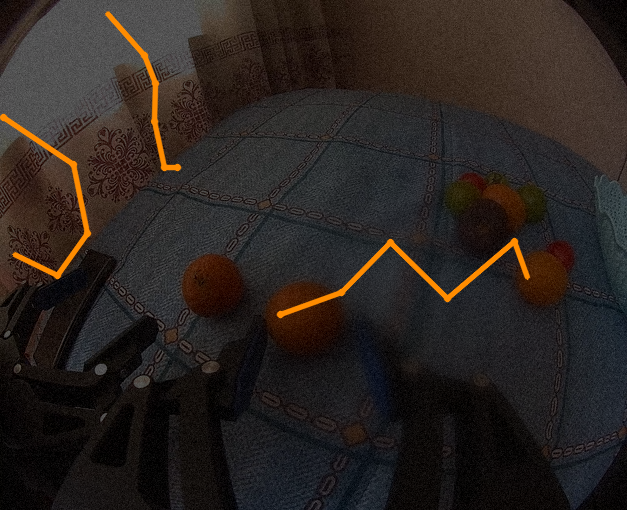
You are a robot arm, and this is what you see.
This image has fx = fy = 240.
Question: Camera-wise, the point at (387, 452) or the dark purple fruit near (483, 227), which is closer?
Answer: the point at (387, 452)

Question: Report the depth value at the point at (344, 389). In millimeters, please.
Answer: 109 millimeters

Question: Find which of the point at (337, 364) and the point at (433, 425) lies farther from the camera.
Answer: the point at (337, 364)

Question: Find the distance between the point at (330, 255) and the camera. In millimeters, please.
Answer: 162 millimeters

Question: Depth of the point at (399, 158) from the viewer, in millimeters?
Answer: 225 millimeters

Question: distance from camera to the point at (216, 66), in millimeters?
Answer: 408 millimeters

